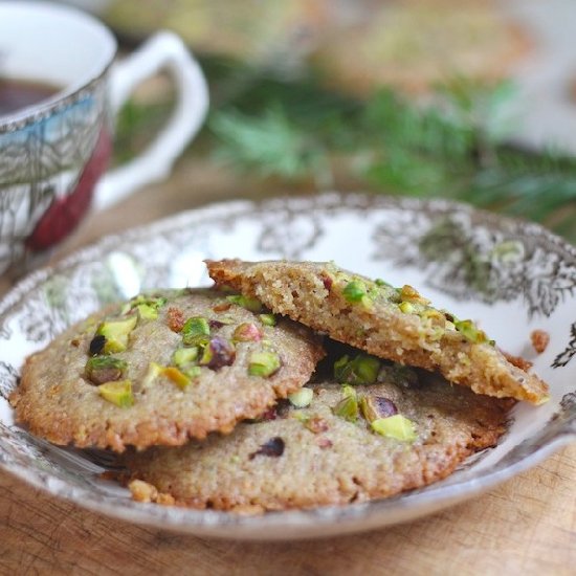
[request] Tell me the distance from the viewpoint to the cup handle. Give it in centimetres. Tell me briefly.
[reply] 35.2 cm or so.
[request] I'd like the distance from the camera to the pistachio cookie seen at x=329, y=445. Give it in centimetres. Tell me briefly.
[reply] 22.9 cm from the camera.
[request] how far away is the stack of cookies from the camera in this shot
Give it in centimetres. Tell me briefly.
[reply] Roughly 23.1 cm from the viewpoint.
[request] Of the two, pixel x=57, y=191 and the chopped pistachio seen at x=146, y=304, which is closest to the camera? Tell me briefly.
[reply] The chopped pistachio seen at x=146, y=304, I think.
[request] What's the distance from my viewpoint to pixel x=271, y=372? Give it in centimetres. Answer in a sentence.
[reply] Pixel x=271, y=372 sits about 23.3 cm away.
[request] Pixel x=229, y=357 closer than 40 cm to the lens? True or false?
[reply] true
